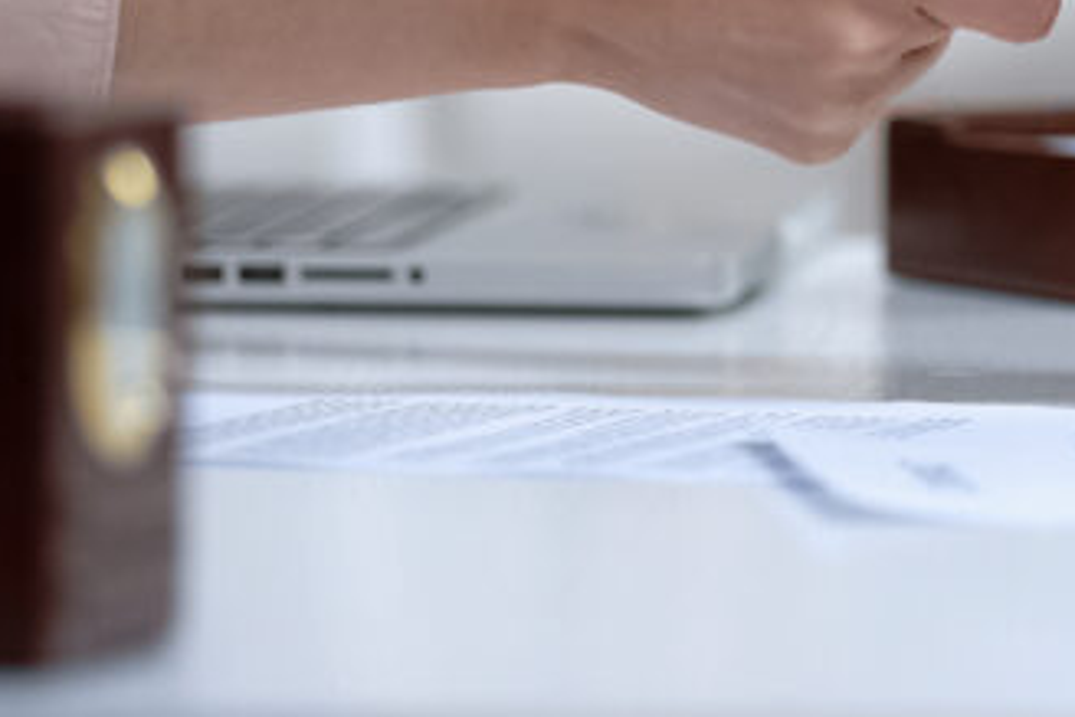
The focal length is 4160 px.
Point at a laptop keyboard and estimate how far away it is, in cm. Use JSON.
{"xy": [332, 217], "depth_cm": 123.5}
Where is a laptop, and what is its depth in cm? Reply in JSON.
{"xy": [332, 227], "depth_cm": 121.0}
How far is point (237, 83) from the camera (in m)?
1.037
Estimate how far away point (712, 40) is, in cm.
104.8
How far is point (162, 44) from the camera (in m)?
1.017
